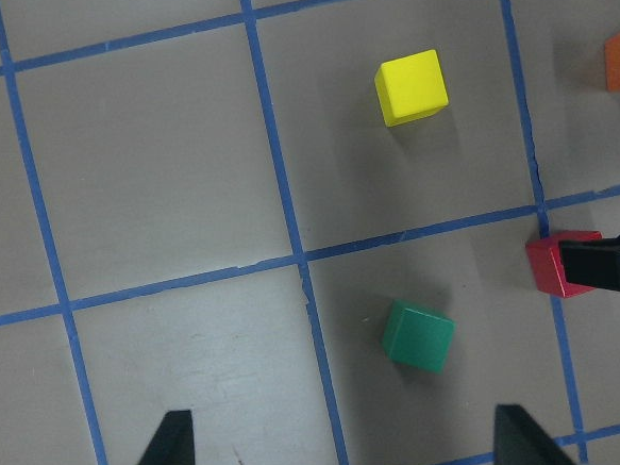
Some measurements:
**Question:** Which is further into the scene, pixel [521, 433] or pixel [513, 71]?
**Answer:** Pixel [513, 71]

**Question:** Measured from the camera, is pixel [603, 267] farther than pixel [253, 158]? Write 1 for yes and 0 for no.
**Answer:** 0

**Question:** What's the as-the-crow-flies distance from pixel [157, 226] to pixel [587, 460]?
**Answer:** 49.6 cm

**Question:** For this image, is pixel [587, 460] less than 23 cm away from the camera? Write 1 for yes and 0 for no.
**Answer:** 0

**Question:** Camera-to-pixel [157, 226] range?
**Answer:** 48.4 cm

